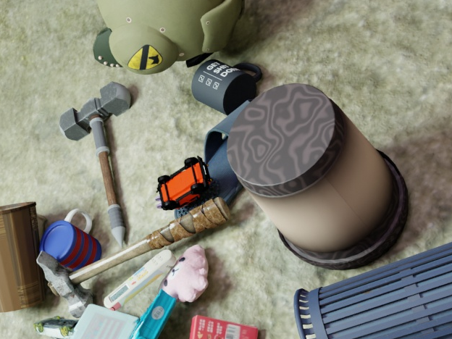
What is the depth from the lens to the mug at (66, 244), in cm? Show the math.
Edges: (40, 250), (90, 217)
Physical size across the line of sight ≈ 10.1 cm
Size in the image = √((90 − 40)² + (250 − 217)²) = 60 px
Focal length ≈ 660 px
Depth = focal length × physical size ÷ size in the image = 660 × 10.1 ÷ 60 = 111.1 cm
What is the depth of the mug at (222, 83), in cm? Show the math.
Edges: (192, 77), (261, 77)
Physical size across the line of sight ≈ 11.0 cm
Size in the image = 261 − 192 = 69 px
Depth = focal length × physical size ÷ size in the image = 660 × 11.0 ÷ 69 = 105.2 cm
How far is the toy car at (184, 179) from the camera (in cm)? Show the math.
Edges: (158, 205), (208, 171)
Physical size across the line of sight ≈ 9.0 cm
Size in the image = √((208 − 158)² + (205 − 171)²) = 60 px
Depth = focal length × physical size ÷ size in the image = 660 × 9.0 ÷ 60 = 99.0 cm
